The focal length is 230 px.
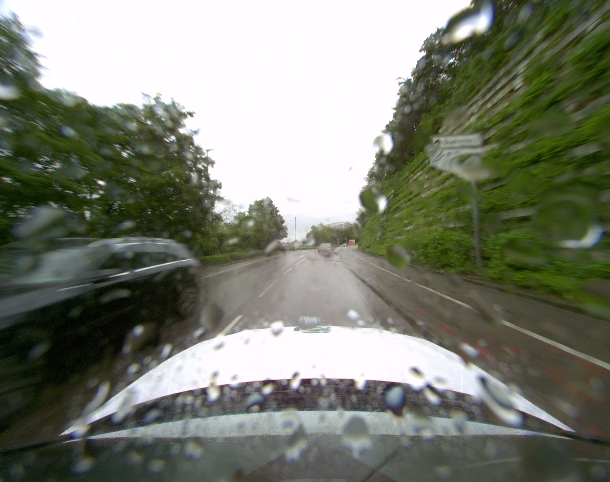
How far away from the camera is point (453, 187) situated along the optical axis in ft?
31.7

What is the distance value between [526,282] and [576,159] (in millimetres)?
3116

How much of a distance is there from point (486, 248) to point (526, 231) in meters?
0.92

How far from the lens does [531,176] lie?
6418 millimetres

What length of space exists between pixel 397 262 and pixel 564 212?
7.64 m

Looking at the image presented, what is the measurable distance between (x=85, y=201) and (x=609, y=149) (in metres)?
12.6

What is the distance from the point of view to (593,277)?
14.5 feet

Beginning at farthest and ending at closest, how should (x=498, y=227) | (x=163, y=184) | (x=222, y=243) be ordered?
1. (x=222, y=243)
2. (x=163, y=184)
3. (x=498, y=227)

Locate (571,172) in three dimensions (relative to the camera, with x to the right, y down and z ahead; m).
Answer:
(6.07, -1.53, 5.29)

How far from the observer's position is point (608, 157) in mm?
4726

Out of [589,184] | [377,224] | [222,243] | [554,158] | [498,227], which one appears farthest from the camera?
[377,224]

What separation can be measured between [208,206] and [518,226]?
12131 millimetres

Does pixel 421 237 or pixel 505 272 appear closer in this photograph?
pixel 505 272

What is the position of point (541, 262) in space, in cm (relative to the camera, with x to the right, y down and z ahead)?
(567, 55, 558)

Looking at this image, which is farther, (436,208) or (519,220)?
(436,208)

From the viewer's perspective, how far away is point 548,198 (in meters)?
5.76

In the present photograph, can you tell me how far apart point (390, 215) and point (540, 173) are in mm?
18378

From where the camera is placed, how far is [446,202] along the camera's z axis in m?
10.7

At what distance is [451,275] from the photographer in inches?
290

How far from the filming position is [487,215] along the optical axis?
25.3 ft

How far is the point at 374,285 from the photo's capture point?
22.7ft

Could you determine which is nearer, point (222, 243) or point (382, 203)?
point (222, 243)

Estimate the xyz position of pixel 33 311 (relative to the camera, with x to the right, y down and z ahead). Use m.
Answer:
(-2.68, 0.69, 2.22)
